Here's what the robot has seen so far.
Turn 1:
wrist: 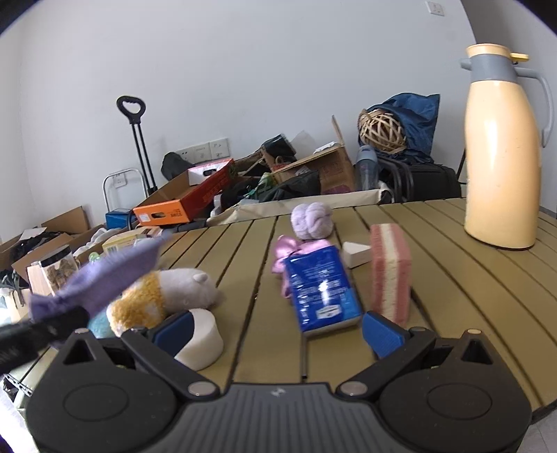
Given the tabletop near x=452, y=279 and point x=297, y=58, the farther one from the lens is point x=297, y=58.
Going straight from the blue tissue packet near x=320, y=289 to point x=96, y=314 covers 19.0 centimeters.
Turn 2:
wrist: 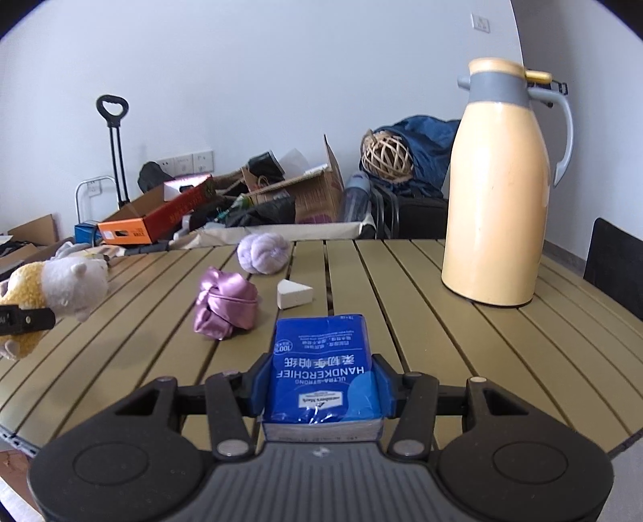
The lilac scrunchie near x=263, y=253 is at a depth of 42.1 centimeters.
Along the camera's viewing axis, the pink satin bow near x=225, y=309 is 28.8 centimeters out.
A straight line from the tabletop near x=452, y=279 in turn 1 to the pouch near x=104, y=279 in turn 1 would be 34.1 centimeters long.
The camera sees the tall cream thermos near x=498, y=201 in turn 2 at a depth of 28.6 centimeters.
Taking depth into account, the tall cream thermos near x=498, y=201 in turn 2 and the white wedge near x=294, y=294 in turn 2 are 26.6 centimeters apart.
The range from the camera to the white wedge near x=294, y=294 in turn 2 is 35.5 centimeters.
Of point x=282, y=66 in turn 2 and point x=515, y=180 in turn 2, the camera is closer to point x=515, y=180 in turn 2.
